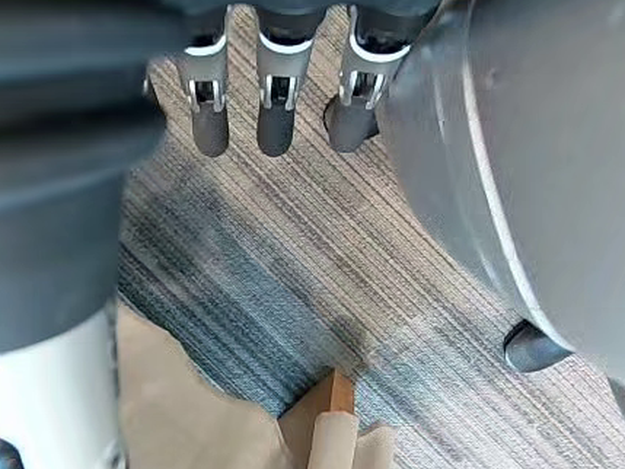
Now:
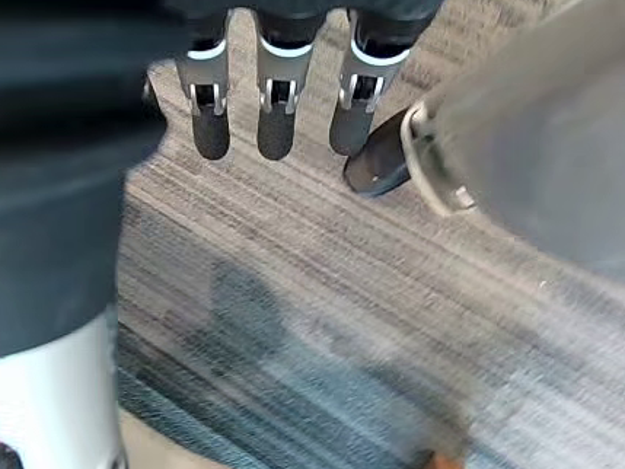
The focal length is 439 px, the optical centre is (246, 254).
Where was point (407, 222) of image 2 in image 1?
[364, 171]
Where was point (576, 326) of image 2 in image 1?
[473, 289]
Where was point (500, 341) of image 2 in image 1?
[411, 289]
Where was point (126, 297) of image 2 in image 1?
hidden
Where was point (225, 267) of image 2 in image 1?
[190, 171]
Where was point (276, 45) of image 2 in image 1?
on the gripper
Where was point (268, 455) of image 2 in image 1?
[193, 346]
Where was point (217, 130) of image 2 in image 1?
on the gripper
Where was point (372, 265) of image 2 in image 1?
[324, 201]
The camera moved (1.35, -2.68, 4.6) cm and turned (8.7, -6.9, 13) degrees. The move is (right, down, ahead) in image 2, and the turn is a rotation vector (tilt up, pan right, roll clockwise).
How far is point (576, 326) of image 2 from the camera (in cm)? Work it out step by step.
In image 1: (473, 289)
Lens distortion: small
Corrected for the turn = (473, 289) rotated by (-8.7, 6.9, -13) degrees = (559, 298)
Parallax in y = 298 - 326 = -28 px
Pixels from centre = 298 - 254 = 44 px
Depth = (focal length · move down - pixels from centre · move ahead) / parallax = (439 · (-2.68) - 44 · 4.6) / (-28) = (-1176.52 - 202.4) / (-28) = -1378.92 / (-28) = 49.2 cm
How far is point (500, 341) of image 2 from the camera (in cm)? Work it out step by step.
In image 1: (411, 289)
Lens distortion: small
Corrected for the turn = (411, 289) rotated by (-8.7, 6.9, -13) degrees = (490, 313)
Parallax in y = 313 - 341 = -28 px
Pixels from centre = 313 - 254 = 59 px
Depth = (focal length · move down - pixels from centre · move ahead) / parallax = (439 · (-2.68) - 59 · 4.6) / (-28) = (-1176.52 - 271.4) / (-28) = -1447.92 / (-28) = 51.7 cm
